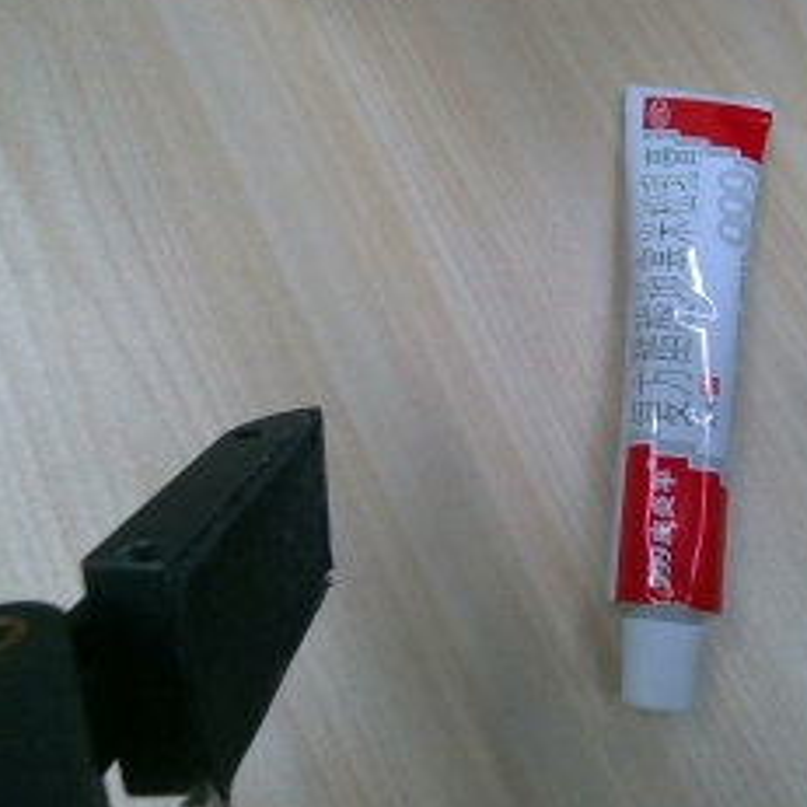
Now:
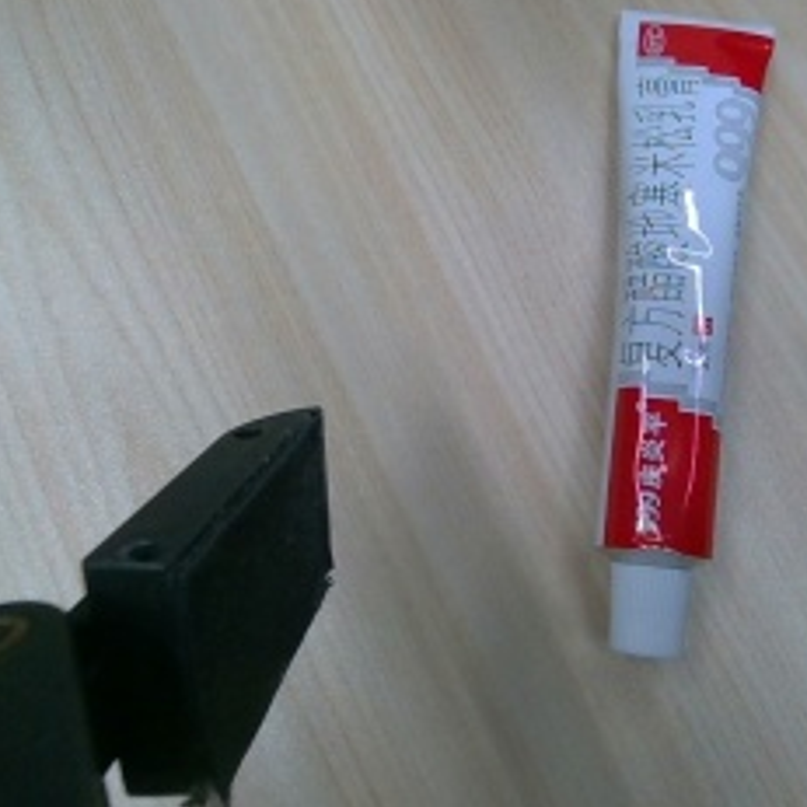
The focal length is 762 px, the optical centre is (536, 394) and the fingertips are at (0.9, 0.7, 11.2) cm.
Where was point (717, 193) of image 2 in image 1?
[721, 258]
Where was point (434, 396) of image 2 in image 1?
[434, 418]
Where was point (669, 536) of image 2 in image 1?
[680, 591]
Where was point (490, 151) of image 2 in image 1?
[504, 218]
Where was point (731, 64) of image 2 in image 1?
[732, 136]
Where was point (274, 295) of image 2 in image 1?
[296, 354]
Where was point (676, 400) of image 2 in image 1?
[685, 457]
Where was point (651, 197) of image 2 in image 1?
[658, 262]
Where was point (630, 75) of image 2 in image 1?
[637, 145]
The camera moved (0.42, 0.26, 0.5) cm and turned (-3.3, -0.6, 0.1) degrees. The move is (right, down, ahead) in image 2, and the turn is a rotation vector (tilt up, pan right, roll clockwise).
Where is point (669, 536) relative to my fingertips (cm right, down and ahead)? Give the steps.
In image 1: (680, 591)
Lens distortion: small
Without the rotation = (680, 591) rotated by (3.3, 0.6, -0.1) degrees = (687, 545)
Disparity in x = 687 - 669 = 18 px
Pixels from centre = 687 - 536 = 151 px
Depth = (focal length * move right - pixels from centre * move ahead) / disparity = (762 * 0.42 - 151 * 0.5) / 18 = (320.04 - 75.5) / 18 = 244.54 / 18 = 13.6 cm
Right of the camera = (x - centre x) * depth / focal length = (669 - 536) * 13.6 / 762 = 2.4 cm
Down from the camera = (y - centre y) * depth / focal length = (536 - 394) * 13.6 / 762 = 2.5 cm
Offset = (right, down, depth) - fingertips = (2.4, 2.5, 13.6) - (0.9, 0.7, 11.2) = (1.5, 1.8, 2.4) cm
If I closed now, would that point be between the fingertips? no
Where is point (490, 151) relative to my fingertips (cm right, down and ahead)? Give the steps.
In image 1: (504, 218)
Lens distortion: small
Without the rotation = (504, 218) rotated by (3.3, 0.6, -0.1) degrees = (511, 171)
Disparity in x = 511 - 490 = 21 px
Pixels from centre = 511 - 536 = -25 px
Depth = (focal length * move right - pixels from centre * move ahead) / disparity = (762 * 0.42 - (-25) * 0.5) / 21 = (320.04 - (-12.5)) / 21 = 332.54 / 21 = 15.8 cm
Right of the camera = (x - centre x) * depth / focal length = (490 - 536) * 15.8 / 762 = -1.0 cm
Down from the camera = (y - centre y) * depth / focal length = (151 - 394) * 15.8 / 762 = -5.0 cm
Offset = (right, down, depth) - fingertips = (-1.0, -5.0, 15.8) - (0.9, 0.7, 11.2) = (-1.9, -5.7, 4.6) cm
If I closed now, would that point be between the fingertips? no
